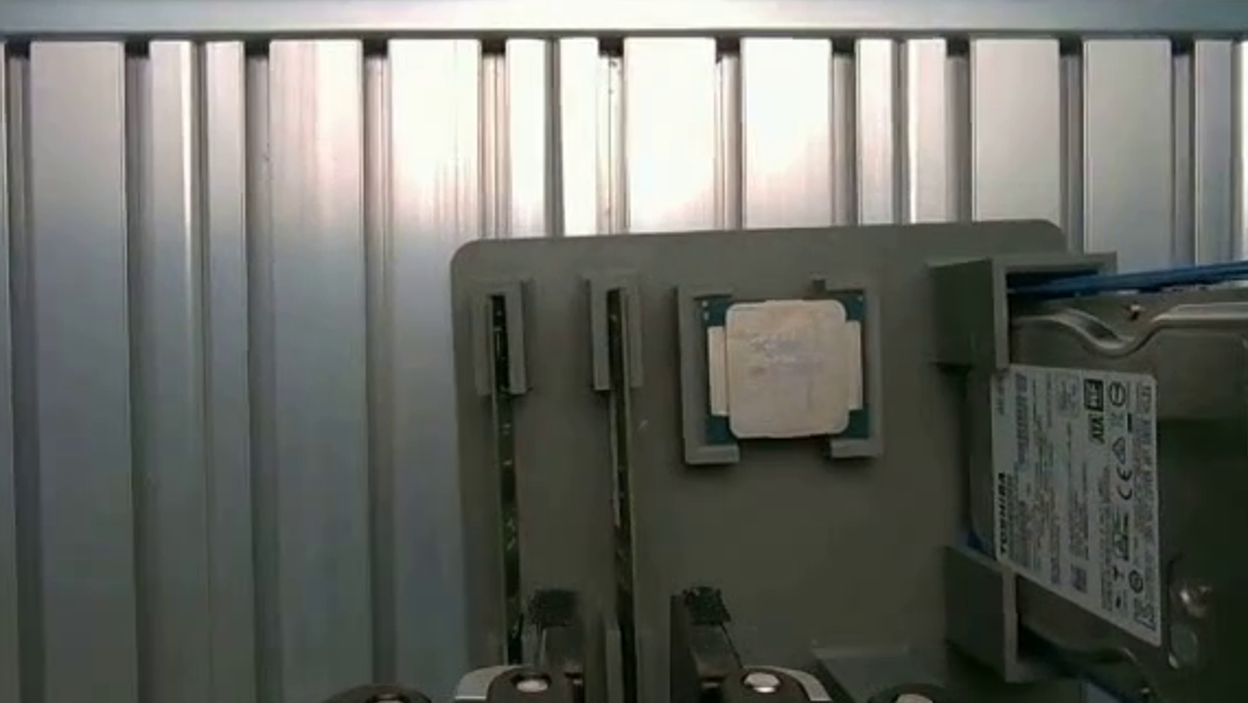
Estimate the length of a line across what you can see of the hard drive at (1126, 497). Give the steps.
Real size ≈ 9.9 cm
Edges: (1126, 292), (1126, 699)
Size in pixels = 699 - 292 = 407 px
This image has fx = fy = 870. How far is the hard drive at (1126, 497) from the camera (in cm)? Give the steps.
Depth = focal length × real size / size in pixels = 870 × 9.9 / 407 = 21.2 cm
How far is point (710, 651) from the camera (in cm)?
12.0
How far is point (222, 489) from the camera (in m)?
0.289
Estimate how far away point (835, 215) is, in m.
0.294
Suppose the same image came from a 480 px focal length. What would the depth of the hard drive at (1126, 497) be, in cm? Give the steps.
Depth = focal length × real size / size in pixels = 480 × 9.9 / 407 = 11.7 cm
